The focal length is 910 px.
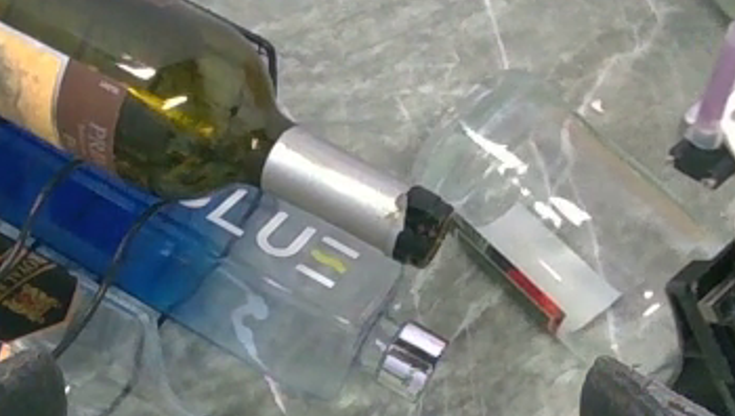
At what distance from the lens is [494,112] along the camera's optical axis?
0.557 metres

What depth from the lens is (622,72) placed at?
60.2 centimetres

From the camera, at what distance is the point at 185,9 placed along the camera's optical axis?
357 mm

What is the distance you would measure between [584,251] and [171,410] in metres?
0.244

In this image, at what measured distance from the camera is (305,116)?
0.553 metres

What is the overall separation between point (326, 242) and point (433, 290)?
3.92 inches

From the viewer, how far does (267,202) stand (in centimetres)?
43.0

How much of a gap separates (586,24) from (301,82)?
0.203 meters

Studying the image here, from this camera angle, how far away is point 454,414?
18.17 inches

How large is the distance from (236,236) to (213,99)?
8.7 cm

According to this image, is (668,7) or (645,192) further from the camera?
(668,7)

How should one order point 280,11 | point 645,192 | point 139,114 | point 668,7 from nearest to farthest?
point 139,114, point 645,192, point 280,11, point 668,7

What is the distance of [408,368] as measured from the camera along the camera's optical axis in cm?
40.4

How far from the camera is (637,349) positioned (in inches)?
19.27

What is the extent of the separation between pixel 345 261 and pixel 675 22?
34.7 centimetres

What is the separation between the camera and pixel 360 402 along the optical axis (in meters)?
0.460

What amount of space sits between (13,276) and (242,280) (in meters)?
0.099

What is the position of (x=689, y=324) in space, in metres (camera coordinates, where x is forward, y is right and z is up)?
(0.382, 0.136, -0.050)

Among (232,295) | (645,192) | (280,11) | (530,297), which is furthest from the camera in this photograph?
(280,11)

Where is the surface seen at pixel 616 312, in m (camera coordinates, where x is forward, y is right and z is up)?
(0.500, 0.137, -0.058)

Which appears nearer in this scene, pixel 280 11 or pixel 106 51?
pixel 106 51

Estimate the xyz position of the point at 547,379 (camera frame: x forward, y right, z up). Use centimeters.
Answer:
(47.8, 9.5, -9.1)

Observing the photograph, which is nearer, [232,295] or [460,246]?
[232,295]
